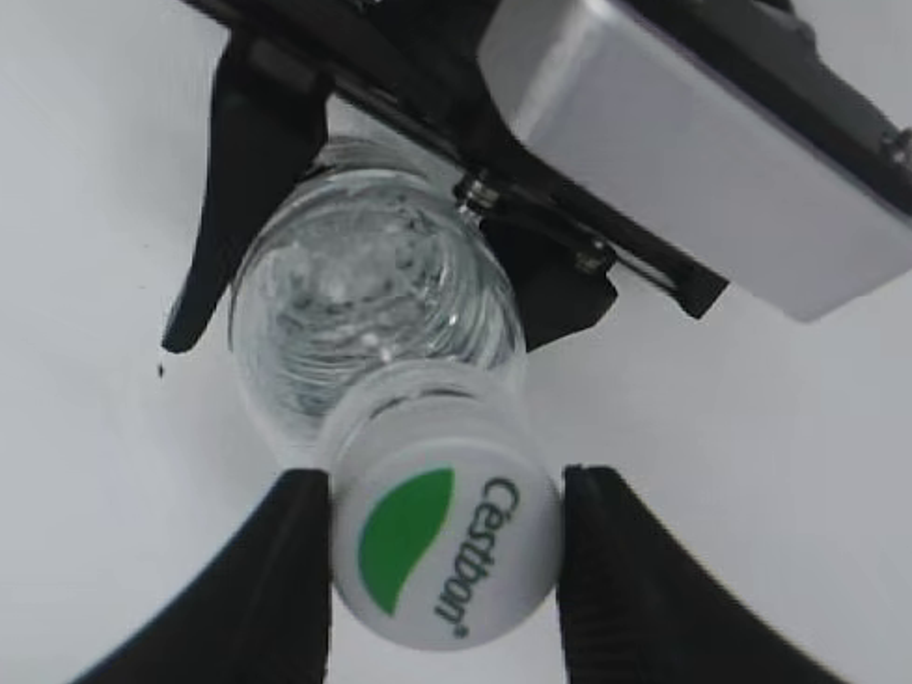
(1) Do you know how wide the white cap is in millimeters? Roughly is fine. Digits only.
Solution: 28
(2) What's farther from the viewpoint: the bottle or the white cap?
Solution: bottle
